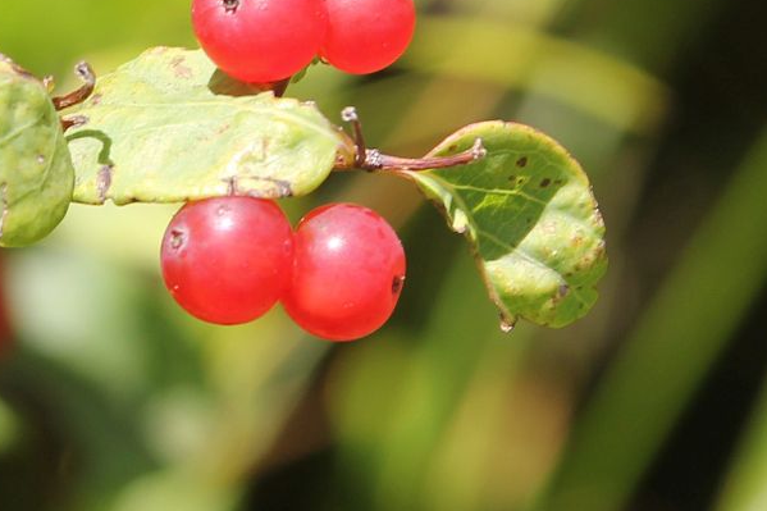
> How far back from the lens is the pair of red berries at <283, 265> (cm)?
13.6 cm
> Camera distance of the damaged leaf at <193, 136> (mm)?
132 mm
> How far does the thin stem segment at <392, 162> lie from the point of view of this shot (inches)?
5.2 in
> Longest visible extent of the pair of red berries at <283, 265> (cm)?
1.3 cm
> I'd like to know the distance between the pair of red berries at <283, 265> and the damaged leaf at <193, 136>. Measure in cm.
0.9 cm
